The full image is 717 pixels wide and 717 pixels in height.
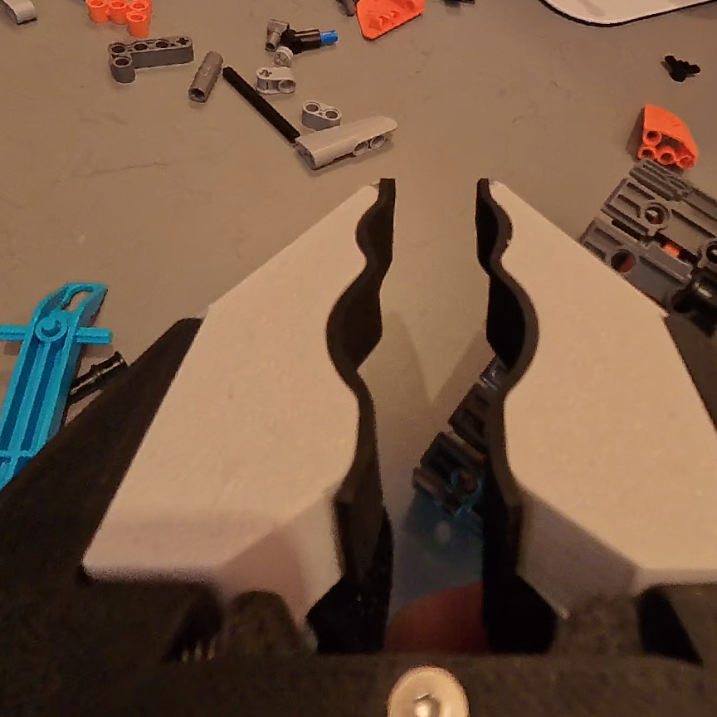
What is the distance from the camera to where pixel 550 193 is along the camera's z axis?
25.1cm

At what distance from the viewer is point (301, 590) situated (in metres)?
0.076

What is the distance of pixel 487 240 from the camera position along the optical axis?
0.407 ft

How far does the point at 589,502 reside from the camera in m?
0.070

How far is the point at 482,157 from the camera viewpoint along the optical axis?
25.7 cm

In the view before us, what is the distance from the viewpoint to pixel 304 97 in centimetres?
26.4

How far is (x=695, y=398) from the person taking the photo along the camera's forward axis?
0.258 ft
